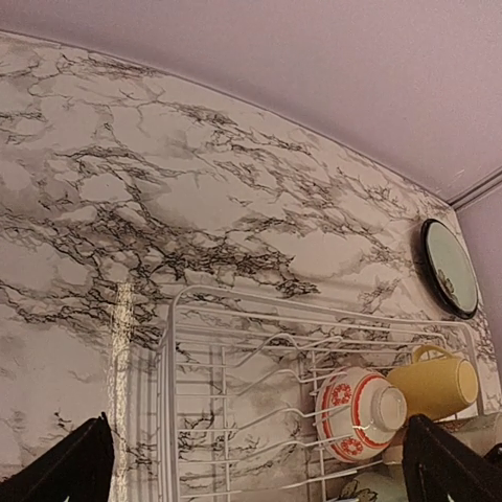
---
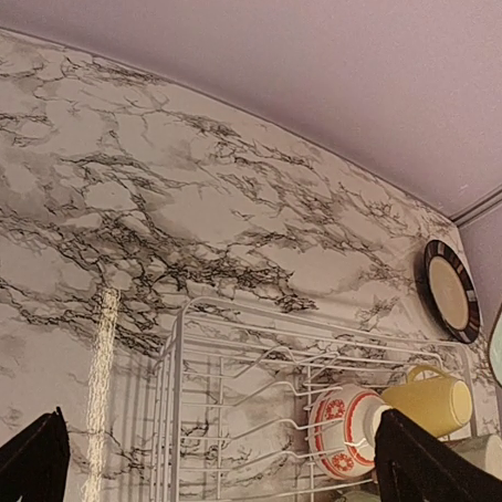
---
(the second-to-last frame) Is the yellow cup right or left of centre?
Right.
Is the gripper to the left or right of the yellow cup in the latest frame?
Left.
